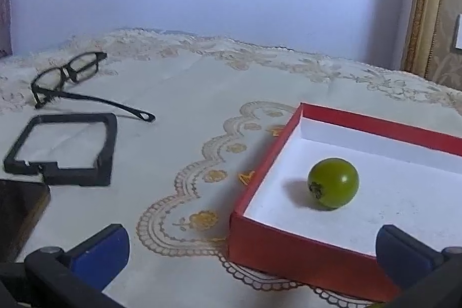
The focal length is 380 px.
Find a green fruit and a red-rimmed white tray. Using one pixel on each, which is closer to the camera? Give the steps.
Green fruit: pixel (332, 179), depth ≈ 24.2 cm
Red-rimmed white tray: pixel (446, 189), depth ≈ 28.9 cm
Depths: 24.2 < 28.9
Closer to the camera: green fruit
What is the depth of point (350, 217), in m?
0.248
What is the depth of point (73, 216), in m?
0.217
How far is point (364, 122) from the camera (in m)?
0.334
